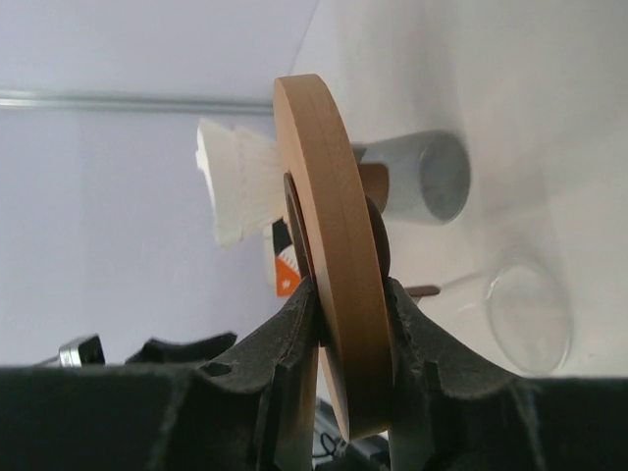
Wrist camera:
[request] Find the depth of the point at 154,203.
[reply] 0.979 meters.
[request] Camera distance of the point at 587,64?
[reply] 0.238 meters.
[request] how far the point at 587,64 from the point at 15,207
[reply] 1.023 meters.
